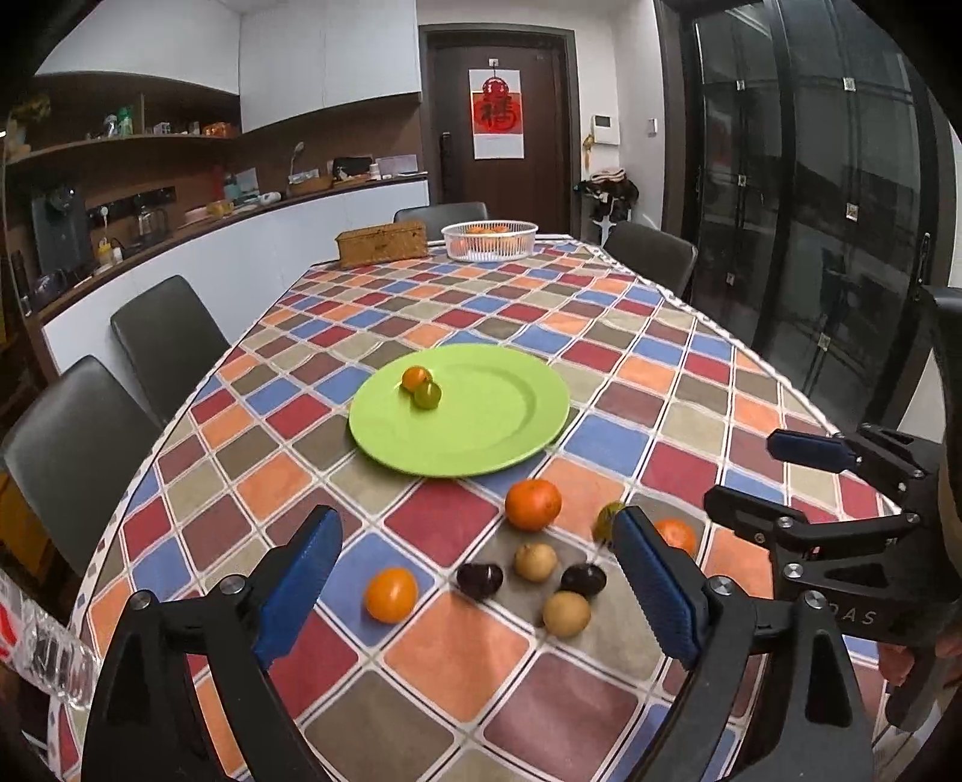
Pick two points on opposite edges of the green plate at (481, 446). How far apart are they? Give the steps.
Actual span ≈ 21.6 cm
Edge pixels: (348, 411), (569, 411)
Span in the image = 569 − 348 = 221 px
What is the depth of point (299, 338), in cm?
57.2
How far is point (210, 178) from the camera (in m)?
1.45
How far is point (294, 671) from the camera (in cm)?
16.9
